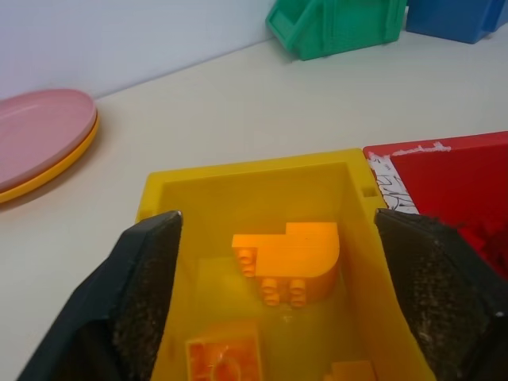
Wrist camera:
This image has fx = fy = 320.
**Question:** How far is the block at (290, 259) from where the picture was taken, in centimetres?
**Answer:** 18.8

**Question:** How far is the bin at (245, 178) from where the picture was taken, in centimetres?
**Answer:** 19.0

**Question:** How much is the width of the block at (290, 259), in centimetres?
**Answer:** 6.1

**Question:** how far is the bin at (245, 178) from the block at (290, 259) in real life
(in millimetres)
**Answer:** 55

